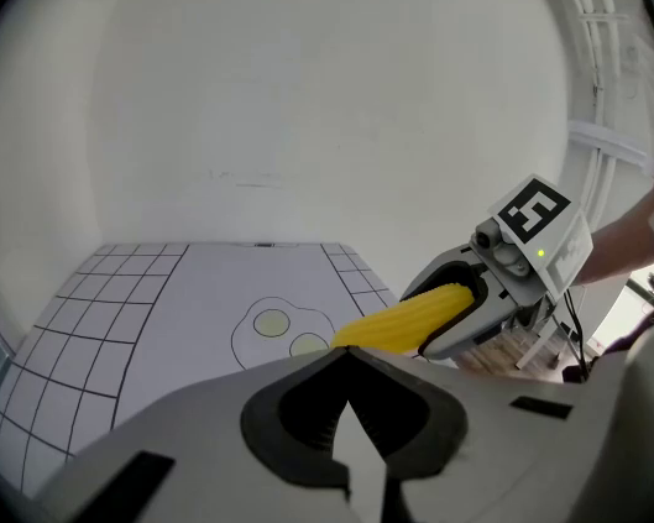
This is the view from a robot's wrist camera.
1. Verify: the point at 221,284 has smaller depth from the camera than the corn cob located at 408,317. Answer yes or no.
No.
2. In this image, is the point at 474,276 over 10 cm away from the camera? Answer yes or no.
Yes.
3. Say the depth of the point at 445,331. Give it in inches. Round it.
Around 6 in.
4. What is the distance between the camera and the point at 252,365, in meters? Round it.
Around 0.18 m.
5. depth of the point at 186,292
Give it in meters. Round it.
Around 0.24 m.
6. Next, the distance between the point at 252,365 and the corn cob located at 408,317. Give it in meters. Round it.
Around 0.16 m.
